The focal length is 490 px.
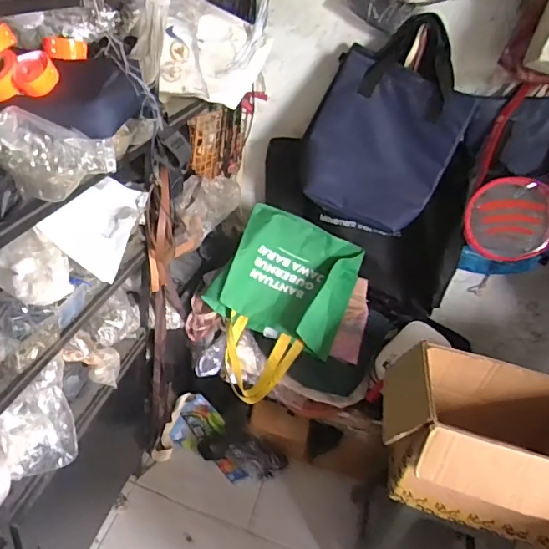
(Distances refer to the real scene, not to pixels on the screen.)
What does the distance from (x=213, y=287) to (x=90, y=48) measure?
752 millimetres

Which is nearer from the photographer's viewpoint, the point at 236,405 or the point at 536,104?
the point at 536,104

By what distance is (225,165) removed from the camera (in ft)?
4.533

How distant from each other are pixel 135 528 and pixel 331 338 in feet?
2.772

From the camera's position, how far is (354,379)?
1.533m

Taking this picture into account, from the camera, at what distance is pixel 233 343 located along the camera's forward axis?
4.818 ft

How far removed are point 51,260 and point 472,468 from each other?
92.5 cm

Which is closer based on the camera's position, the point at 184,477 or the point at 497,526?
the point at 497,526

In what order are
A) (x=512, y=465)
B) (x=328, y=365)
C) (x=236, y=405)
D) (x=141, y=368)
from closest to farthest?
(x=512, y=465), (x=141, y=368), (x=328, y=365), (x=236, y=405)

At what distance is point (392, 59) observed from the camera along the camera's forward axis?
126.4cm

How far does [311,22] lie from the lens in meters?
1.306

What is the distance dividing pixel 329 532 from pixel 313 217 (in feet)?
3.302

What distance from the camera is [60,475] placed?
1.396m

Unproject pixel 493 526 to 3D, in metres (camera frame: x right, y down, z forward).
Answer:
(0.485, 0.579, 1.192)

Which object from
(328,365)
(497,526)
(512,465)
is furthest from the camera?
(328,365)

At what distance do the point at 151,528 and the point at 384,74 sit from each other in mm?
1451

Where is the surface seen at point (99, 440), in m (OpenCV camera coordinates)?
(-0.576, 0.543, 1.514)

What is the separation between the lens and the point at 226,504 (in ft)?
5.236

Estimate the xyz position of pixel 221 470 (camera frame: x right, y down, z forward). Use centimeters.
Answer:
(-19.6, 68.1, 167.3)

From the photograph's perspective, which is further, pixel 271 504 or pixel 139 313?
pixel 271 504

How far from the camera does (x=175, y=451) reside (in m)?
1.676

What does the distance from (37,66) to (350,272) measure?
110.7cm

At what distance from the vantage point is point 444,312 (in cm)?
172.8
